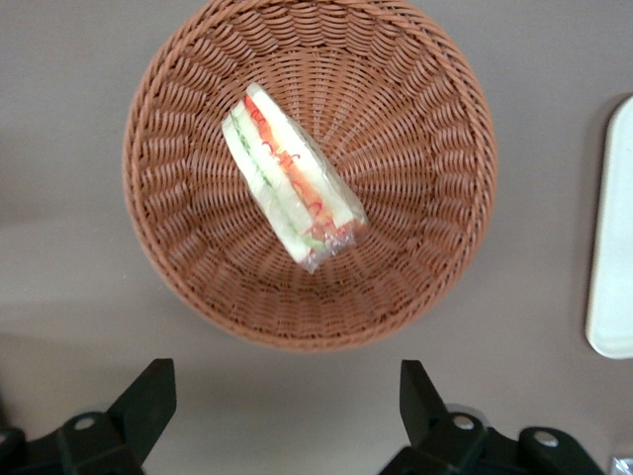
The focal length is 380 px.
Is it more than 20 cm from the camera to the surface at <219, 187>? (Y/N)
Y
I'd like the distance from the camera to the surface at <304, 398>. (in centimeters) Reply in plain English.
42.6 cm, roughly.
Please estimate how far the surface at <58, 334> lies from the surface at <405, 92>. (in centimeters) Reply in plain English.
They're about 41.9 cm apart.
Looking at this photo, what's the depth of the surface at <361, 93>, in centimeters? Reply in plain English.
About 31.8 cm.
